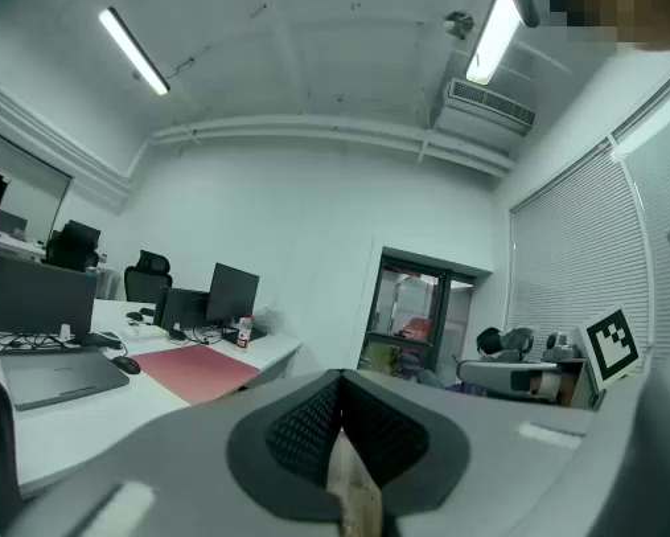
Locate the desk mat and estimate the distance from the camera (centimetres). <194, 372>, 64 centimeters
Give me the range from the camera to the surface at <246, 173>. about 226 centimeters
